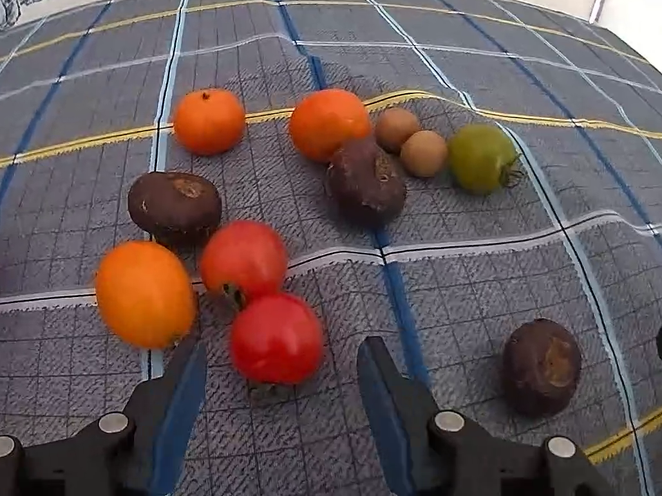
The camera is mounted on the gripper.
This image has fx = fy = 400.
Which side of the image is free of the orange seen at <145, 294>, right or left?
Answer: right
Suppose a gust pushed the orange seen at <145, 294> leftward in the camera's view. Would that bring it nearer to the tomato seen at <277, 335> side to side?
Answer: no
